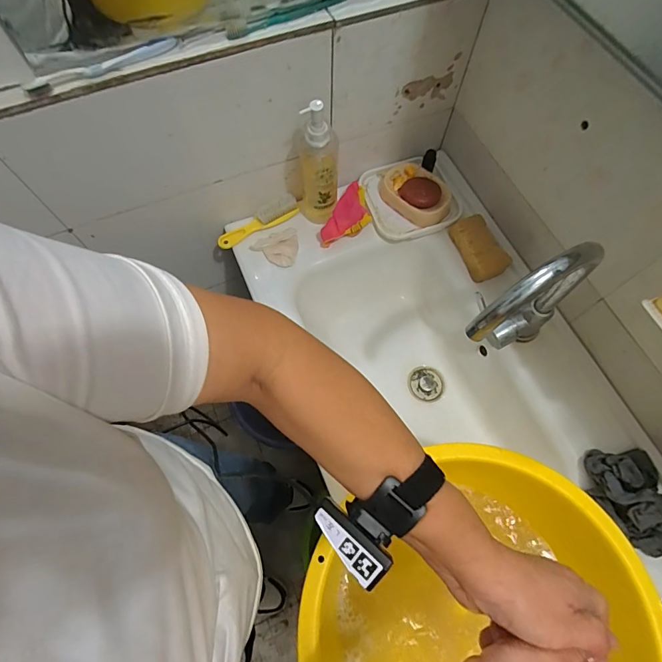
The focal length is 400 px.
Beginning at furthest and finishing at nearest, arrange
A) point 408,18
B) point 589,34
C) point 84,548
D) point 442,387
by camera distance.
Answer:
point 442,387 → point 408,18 → point 589,34 → point 84,548

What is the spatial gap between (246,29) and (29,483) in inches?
22.11

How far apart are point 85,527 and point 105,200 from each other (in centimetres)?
59.0

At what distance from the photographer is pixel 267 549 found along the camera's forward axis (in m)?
1.254

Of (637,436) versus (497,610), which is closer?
(497,610)

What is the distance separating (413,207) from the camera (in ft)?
2.468

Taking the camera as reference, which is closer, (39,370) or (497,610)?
(39,370)

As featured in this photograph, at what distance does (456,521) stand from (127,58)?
59.6 cm

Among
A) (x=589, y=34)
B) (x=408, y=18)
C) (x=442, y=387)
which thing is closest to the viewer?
(x=589, y=34)

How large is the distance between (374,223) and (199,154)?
12.91 inches

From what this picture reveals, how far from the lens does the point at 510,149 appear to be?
66.3 centimetres

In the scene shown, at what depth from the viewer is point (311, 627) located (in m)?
0.411

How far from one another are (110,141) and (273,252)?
29.1cm

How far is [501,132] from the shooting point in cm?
66.5

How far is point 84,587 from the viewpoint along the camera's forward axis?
175mm

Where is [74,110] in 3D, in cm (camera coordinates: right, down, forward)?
(-31.1, -26.8, 48.9)

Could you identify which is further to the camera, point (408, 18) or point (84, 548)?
point (408, 18)

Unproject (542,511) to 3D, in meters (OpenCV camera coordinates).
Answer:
(0.253, 0.216, 0.482)

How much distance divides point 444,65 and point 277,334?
623mm

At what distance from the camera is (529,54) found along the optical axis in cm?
55.1

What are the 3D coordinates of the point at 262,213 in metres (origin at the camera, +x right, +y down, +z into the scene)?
(-0.126, -0.216, 0.741)

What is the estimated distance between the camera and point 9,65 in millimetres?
443

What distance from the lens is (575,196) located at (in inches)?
22.86
